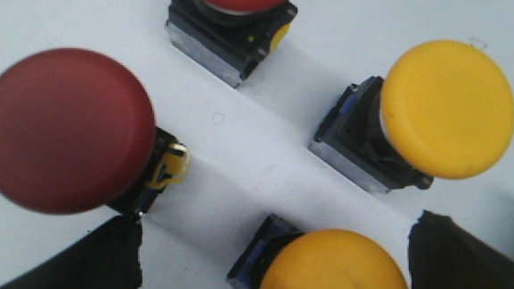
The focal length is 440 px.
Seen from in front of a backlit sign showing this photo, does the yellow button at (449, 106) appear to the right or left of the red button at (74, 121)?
right
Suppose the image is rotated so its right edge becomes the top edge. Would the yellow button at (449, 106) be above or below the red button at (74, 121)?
above
